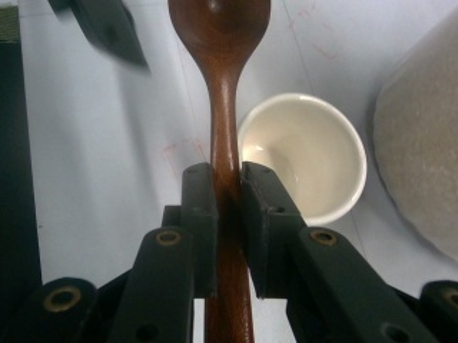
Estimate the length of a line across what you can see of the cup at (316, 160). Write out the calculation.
True size ≈ 6.2 cm
Opposite edges: (257, 106), (358, 198)
Size in the image = √((358 - 257)² + (198 - 106)²) = 137 px
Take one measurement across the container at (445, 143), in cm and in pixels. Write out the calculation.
True size ≈ 12.9 cm
Opposite edges: (437, 26), (437, 247)
Size in the image = 247 - 26 = 221 px
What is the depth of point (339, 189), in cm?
15.1
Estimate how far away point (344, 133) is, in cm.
15.0
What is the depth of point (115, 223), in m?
0.192
